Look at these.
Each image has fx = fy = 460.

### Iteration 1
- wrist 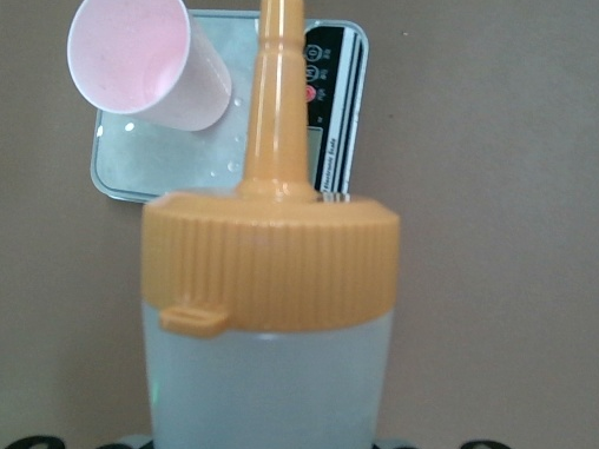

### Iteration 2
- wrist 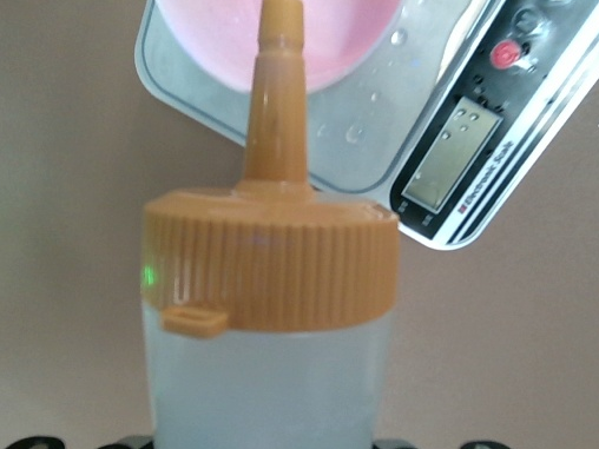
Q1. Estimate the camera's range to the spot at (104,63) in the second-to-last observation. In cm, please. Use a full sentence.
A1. The distance between the lens and the spot at (104,63) in the second-to-last observation is 27.5 centimeters.

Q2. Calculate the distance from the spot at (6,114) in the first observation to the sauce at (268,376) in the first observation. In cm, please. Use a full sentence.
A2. The spot at (6,114) in the first observation and the sauce at (268,376) in the first observation sit about 45.3 centimeters from each other.

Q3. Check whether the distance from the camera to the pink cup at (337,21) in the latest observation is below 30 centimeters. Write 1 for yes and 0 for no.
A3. 1

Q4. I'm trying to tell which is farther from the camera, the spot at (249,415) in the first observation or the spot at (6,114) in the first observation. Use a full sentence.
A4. As for the spot at (249,415) in the first observation and the spot at (6,114) in the first observation, the farther away is the spot at (6,114) in the first observation.

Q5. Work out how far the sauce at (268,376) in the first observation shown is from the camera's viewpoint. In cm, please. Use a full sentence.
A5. The camera is separated from the sauce at (268,376) in the first observation shown by 8.0 centimeters.

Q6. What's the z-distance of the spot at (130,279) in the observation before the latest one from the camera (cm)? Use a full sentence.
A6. Measured from the camera, the spot at (130,279) in the observation before the latest one is 38.9 centimeters away.

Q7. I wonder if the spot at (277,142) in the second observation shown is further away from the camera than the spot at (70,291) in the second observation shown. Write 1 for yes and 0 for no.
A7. 0

